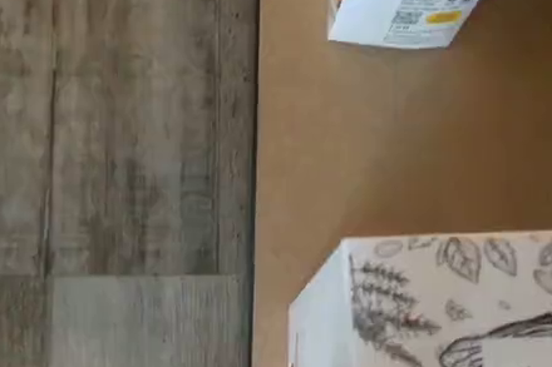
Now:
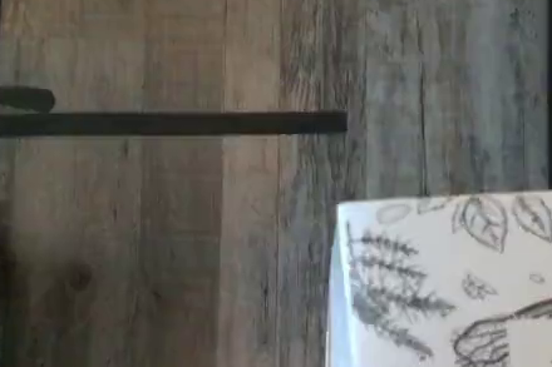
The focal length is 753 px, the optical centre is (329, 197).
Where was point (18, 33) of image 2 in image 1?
out of view
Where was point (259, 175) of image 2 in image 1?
out of view
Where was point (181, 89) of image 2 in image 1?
out of view
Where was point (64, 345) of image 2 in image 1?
out of view
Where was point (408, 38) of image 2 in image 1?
[38, 8]
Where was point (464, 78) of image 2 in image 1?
[125, 71]
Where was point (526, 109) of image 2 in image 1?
[221, 121]
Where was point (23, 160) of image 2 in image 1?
out of view
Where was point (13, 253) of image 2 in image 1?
out of view
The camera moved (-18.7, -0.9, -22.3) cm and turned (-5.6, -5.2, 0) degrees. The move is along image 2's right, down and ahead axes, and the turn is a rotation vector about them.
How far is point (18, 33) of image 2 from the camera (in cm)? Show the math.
Same point in image 1: out of view, so can't triangulate
Depth ≈ 62.5 cm
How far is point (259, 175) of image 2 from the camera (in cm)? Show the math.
Same point in image 1: out of view, so can't triangulate
Depth ≈ 61.8 cm
